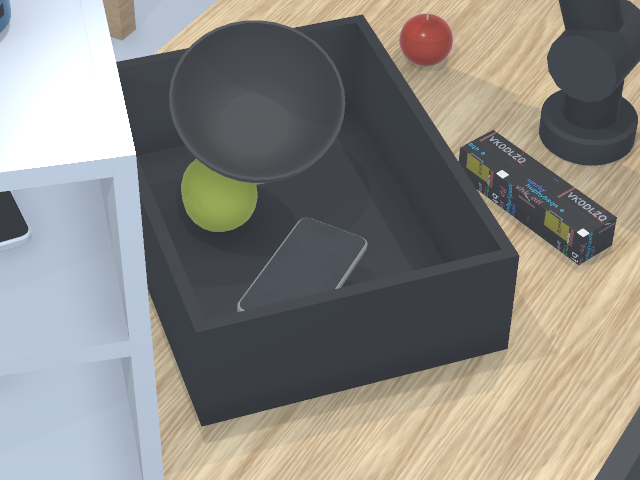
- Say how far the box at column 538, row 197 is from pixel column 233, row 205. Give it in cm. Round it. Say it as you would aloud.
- thirty-one centimetres
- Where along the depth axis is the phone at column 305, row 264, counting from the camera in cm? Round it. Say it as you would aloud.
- one hundred fifty-two centimetres
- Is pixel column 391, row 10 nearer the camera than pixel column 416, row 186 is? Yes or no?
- no
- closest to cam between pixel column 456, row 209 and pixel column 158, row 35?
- pixel column 456, row 209
